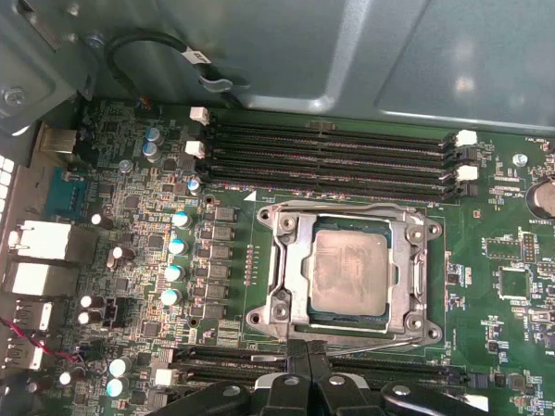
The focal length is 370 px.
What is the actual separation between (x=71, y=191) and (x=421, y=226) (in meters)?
0.191

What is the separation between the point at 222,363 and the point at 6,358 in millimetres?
100

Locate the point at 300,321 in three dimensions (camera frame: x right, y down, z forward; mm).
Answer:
(12, 58, 185)

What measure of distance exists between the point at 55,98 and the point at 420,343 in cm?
21.1

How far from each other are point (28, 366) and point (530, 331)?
253 millimetres

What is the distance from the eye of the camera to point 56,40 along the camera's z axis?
0.149m

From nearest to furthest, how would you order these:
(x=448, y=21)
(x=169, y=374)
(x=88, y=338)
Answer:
(x=448, y=21)
(x=169, y=374)
(x=88, y=338)

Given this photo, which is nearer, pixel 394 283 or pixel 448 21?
pixel 448 21

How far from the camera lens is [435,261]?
19.9cm

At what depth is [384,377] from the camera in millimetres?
179

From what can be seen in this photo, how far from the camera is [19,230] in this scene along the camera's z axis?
171 millimetres

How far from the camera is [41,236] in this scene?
6.74 inches

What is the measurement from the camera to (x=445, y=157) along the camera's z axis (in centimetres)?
20.6

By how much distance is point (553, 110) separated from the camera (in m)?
0.194

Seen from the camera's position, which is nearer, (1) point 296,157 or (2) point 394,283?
(2) point 394,283

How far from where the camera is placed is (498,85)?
0.179 metres

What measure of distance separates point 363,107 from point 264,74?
0.058m

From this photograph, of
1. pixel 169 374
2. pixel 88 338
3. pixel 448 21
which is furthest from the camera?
pixel 88 338

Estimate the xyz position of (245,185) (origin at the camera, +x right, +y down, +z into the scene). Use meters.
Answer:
(-0.018, -0.012, 0.208)

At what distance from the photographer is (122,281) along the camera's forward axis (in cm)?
19.4

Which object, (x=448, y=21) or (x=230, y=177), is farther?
(x=230, y=177)

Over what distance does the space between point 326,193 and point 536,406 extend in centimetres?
15.4

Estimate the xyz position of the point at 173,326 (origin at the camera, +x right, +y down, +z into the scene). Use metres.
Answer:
(-0.054, 0.062, 0.190)
